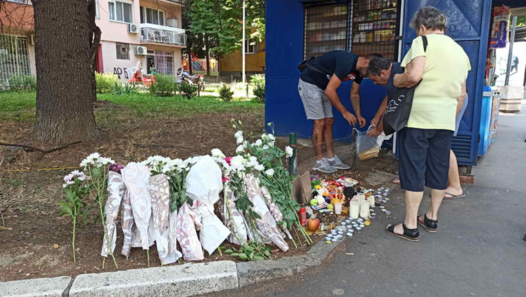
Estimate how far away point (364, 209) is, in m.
3.850
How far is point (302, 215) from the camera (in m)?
3.551
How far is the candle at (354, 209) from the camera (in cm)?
381.4
